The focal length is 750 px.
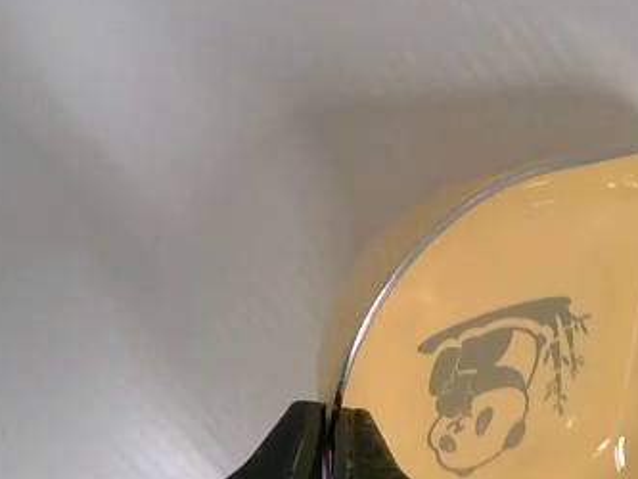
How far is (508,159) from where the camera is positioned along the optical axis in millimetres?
212

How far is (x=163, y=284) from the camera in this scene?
212 mm

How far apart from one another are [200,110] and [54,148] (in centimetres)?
3.9

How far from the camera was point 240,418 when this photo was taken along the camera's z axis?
0.223 metres

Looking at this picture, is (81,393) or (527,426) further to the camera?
(81,393)

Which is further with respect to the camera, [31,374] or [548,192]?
[31,374]

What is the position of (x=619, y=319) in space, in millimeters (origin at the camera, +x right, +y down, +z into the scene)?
(81, 21, 197)

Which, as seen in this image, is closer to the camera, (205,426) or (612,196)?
(612,196)

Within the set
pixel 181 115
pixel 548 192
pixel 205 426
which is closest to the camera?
pixel 548 192

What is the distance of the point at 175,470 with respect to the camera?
0.226 m

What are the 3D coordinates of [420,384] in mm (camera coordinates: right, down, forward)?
(25, 36, 183)

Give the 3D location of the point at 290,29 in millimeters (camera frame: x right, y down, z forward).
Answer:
(-7, -53, 201)

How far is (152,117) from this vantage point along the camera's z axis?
202 millimetres

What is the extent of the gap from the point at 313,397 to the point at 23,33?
12.4 centimetres

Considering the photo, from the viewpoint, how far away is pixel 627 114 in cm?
21.2

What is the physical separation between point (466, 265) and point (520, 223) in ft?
0.054

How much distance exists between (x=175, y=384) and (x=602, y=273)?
0.124 m

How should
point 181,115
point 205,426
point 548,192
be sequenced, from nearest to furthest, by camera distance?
point 548,192 → point 181,115 → point 205,426

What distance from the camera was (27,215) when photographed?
20.5 cm

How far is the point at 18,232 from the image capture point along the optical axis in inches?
8.11

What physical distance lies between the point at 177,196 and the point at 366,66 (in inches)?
2.41

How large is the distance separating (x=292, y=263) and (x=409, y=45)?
0.218 ft

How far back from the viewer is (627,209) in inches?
7.40
